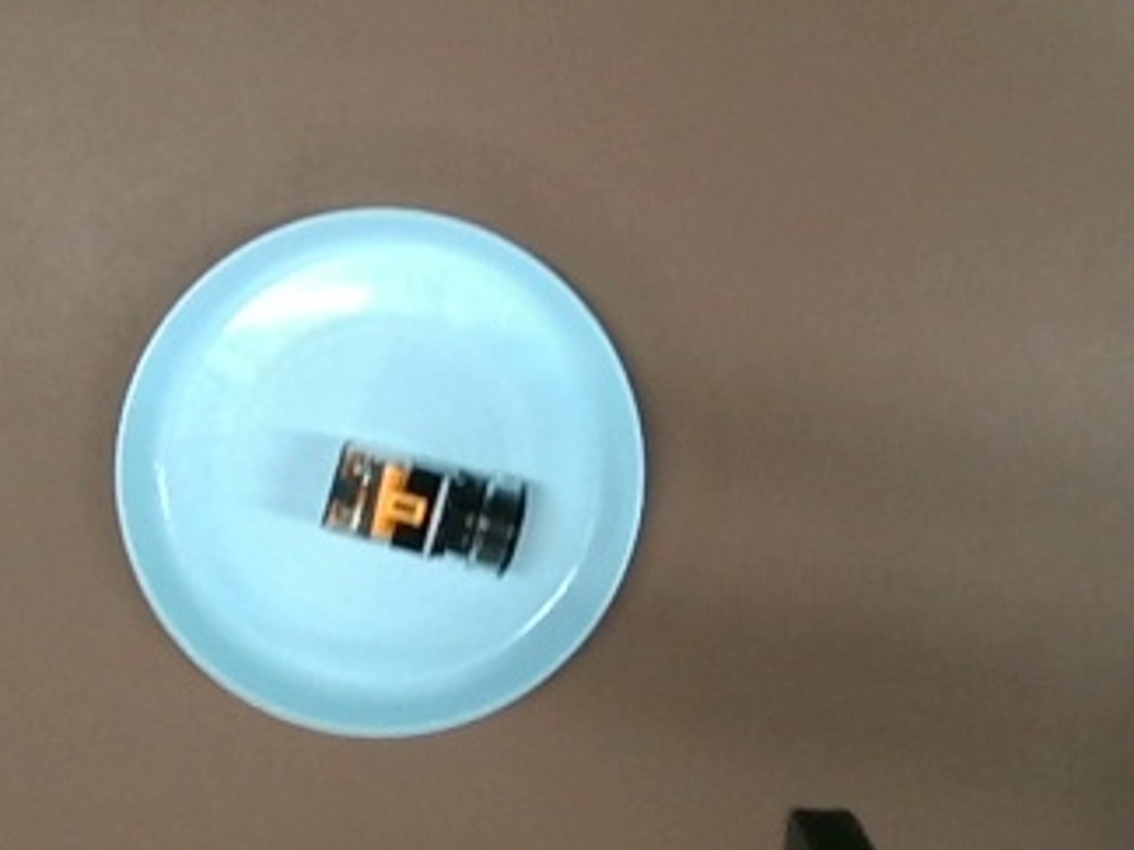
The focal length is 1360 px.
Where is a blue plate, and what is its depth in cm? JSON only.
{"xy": [407, 337], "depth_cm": 49.0}
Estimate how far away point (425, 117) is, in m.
0.490
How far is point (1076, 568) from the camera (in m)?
0.497
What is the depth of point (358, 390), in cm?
49.2
